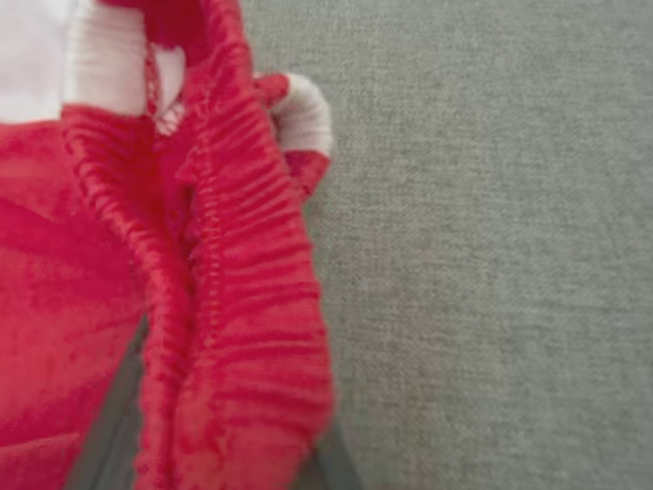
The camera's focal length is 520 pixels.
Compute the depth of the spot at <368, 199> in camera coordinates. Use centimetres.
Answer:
Around 11.9 cm.
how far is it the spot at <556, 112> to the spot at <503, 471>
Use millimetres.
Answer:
Around 85 mm.
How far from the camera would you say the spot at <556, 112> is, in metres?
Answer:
Around 0.134 m.
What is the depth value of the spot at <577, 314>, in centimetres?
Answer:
Around 10.6 cm.
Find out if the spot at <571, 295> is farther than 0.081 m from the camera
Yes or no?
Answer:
Yes.
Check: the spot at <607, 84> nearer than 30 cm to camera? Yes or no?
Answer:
Yes.
